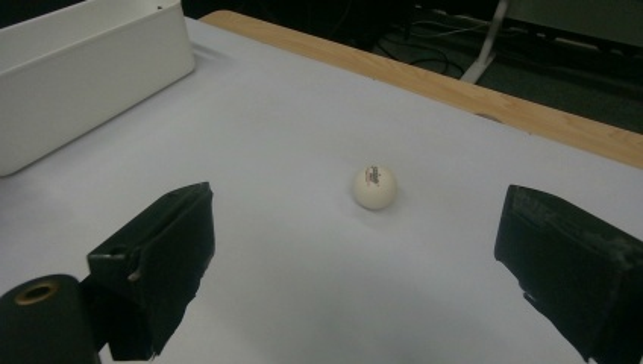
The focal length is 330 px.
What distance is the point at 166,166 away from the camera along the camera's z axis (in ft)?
1.14

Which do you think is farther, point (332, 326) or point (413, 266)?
point (413, 266)

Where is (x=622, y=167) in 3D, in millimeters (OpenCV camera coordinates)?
(316, -15, 343)

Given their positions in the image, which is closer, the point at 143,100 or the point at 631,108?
the point at 143,100

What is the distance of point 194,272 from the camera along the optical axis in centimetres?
7.8

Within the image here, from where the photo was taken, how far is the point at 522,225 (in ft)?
0.27

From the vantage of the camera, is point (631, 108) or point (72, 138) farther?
point (631, 108)

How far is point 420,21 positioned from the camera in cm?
202.0

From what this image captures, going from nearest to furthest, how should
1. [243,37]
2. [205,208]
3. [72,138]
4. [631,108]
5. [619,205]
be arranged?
[205,208] < [619,205] < [72,138] < [243,37] < [631,108]

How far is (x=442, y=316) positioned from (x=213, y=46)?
491 mm

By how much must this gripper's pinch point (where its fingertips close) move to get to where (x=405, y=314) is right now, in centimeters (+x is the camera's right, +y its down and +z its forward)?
(5.4, 9.3, 13.3)

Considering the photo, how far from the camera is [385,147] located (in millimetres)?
364

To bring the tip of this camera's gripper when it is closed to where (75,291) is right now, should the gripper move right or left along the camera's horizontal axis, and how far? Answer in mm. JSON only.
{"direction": "left", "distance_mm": 52}

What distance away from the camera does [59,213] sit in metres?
0.31

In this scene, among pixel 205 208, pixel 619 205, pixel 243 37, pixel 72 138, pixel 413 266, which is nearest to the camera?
pixel 205 208

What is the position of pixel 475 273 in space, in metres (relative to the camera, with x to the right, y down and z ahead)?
(0.125, 0.075, 0.265)

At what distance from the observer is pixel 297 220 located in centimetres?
30.1

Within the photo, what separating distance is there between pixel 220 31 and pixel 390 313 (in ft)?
1.70

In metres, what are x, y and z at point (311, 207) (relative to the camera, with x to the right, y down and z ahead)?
(-0.009, 0.024, 0.311)

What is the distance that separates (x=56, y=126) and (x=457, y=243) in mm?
417

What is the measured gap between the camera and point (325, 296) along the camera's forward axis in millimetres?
255

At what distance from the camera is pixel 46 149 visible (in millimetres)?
347

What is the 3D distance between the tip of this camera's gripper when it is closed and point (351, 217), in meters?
0.19

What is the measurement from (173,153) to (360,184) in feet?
0.69

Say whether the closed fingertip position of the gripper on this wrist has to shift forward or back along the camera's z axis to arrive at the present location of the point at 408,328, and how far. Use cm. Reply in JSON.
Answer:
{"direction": "forward", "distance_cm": 12.6}

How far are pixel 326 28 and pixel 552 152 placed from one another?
1381mm

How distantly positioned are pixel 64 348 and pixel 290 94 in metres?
0.41
